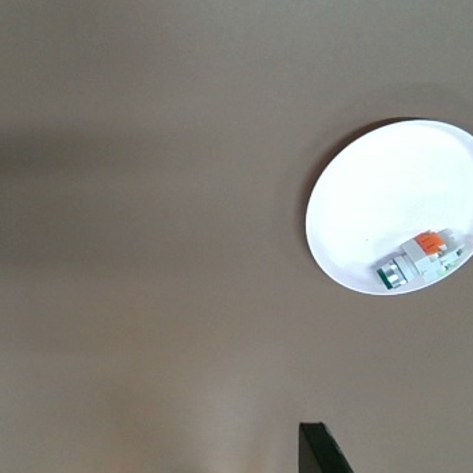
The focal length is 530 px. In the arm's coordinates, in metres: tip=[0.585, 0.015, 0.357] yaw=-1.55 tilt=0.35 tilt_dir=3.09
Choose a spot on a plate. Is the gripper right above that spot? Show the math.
Plate: pixel (409, 178)
Spot straight below the gripper: (172, 130)
Gap right in the picture ≈ 0.229 m
Gap up in the picture ≈ -0.048 m
Picture right, in the arm's axes = (cos(yaw), sin(yaw)) = (cos(-1.55), sin(-1.55)) = (0.021, -1.000)
Picture up, in the arm's axes = (-sin(yaw), cos(yaw)) = (1.000, 0.021)
Move = gap right × picture right + gap up × picture up = 0.229 × (0.021, -1.000) + (-0.048) × (1.000, 0.021) = (-0.043, -0.230) m
New position = tip + move = (0.585, 0.015) + (-0.043, -0.230) = (0.542, -0.215) m
Distance to move = √((-0.043)² + (-0.230)²) = 0.234 m
Lined up (within 0.02 m)? 0.234 ≥ 0.02, so no
